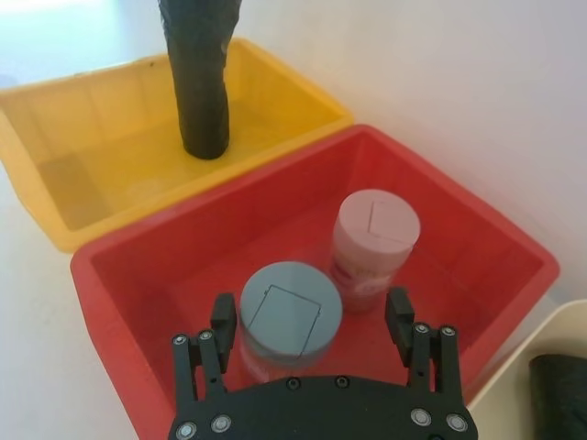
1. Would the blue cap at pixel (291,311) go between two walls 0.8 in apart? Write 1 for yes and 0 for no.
0
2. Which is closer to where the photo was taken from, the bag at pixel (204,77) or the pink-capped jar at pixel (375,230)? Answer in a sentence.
Of the bag at pixel (204,77) and the pink-capped jar at pixel (375,230), the camera is closer to the pink-capped jar.
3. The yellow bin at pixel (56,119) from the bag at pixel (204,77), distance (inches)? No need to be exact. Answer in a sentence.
The yellow bin at pixel (56,119) and the bag at pixel (204,77) are 5 in apart.
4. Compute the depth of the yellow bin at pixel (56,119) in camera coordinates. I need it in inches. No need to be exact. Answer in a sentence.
The distance from the camera to the yellow bin at pixel (56,119) is 12 in.
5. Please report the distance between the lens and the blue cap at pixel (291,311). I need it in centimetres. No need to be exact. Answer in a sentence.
Seen from the camera, the blue cap at pixel (291,311) lies at a depth of 17 cm.
